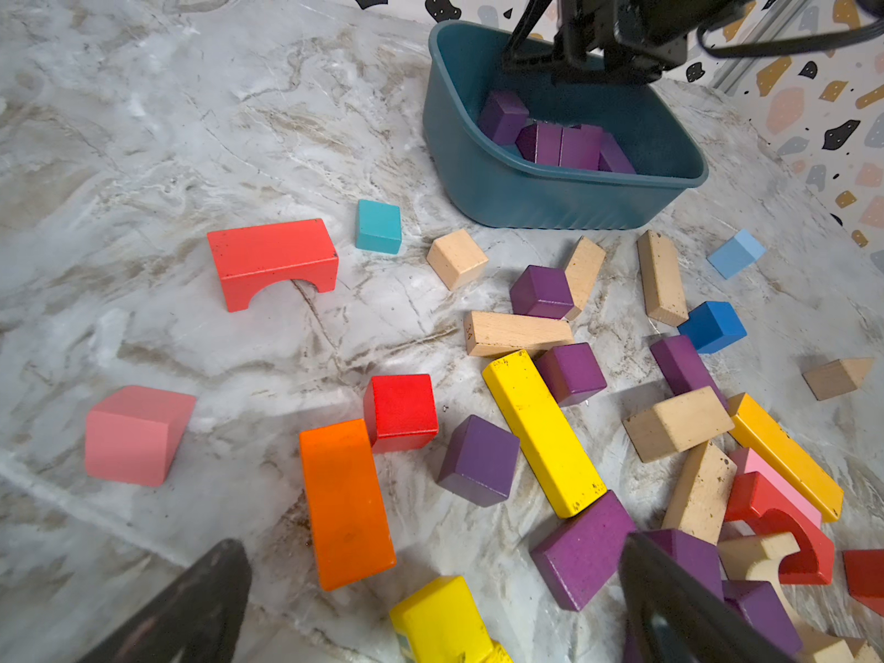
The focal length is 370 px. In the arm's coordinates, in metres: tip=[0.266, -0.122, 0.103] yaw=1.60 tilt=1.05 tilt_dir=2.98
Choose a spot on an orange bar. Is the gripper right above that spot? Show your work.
Orange bar: at (346, 504)
Going straight down, the gripper lands at: (387, 562)
Gap right in the picture ≈ -0.018 m
Gap up in the picture ≈ 0.019 m
Picture right, in the arm's axes = (cos(yaw), sin(yaw)) = (cos(1.60), sin(1.60)) = (-0.029, 1.000)
Picture up, in the arm's axes = (-sin(yaw), cos(yaw)) = (-1.000, -0.029)
Move = gap right × picture right + gap up × picture up = -0.018 × (-0.029, 1.000) + 0.019 × (-1.000, -0.029) = (-0.018, -0.019) m
New position = tip + move = (0.266, -0.122) + (-0.018, -0.019) = (0.248, -0.141) m
Distance to move = √((-0.018)² + (-0.019)²) = 0.026 m
Lined up (within 0.02 m)? 0.026 ≥ 0.02, so no
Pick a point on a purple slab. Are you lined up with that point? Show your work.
Purple slab: at (581, 550)
Going straight down, the gripper lands at: (387, 562)
Gap right in the picture ≈ 0.101 m
Gap up in the picture ≈ 0.007 m
Picture right, in the arm's axes = (cos(yaw), sin(yaw)) = (cos(1.60), sin(1.60)) = (-0.029, 1.000)
Picture up, in the arm's axes = (-sin(yaw), cos(yaw)) = (-1.000, -0.029)
Move = gap right × picture right + gap up × picture up = 0.101 × (-0.029, 1.000) + 0.007 × (-1.000, -0.029) = (-0.010, 0.101) m
New position = tip + move = (0.266, -0.122) + (-0.010, 0.101) = (0.256, -0.021) m
Distance to move = √((-0.010)² + 0.101²) = 0.101 m
Lined up (within 0.02 m)? 0.101 ≥ 0.02, so no
